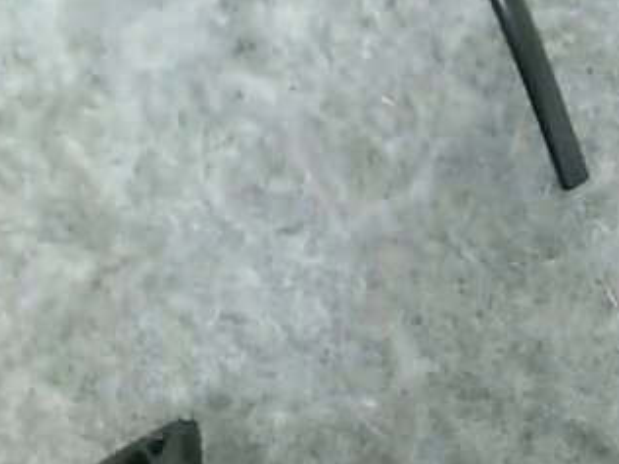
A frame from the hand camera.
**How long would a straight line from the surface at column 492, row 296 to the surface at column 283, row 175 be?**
4.5 centimeters

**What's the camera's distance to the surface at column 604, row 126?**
17.9 centimeters

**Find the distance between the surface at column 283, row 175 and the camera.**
15.6 centimeters

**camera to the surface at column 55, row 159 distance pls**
14.4 centimeters

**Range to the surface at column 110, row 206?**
14.5 centimeters

